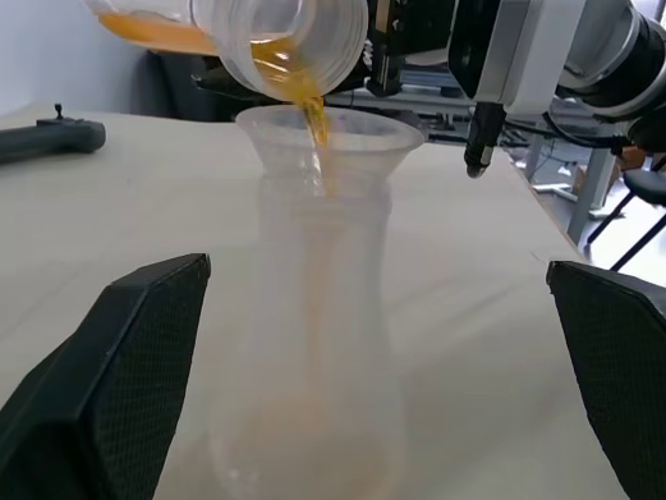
What depth would a depth sensor at the camera report for the spot at pixel (150, 324)? (in cm)
7.2
How far do you reckon the spot at pixel (523, 1) is from the spot at pixel (644, 381)? (in cm)
12.5
the depth at the spot at pixel (105, 351)? (in cm)
6.3
Compute the depth difference, the spot at pixel (523, 1) minus the spot at pixel (644, 381). (in cm)
8.1
Say the depth of the spot at pixel (162, 427). (in cm)
7.5
Calculate the distance from the spot at pixel (162, 427) to the spot at pixel (589, 384). (in cm)
6.9
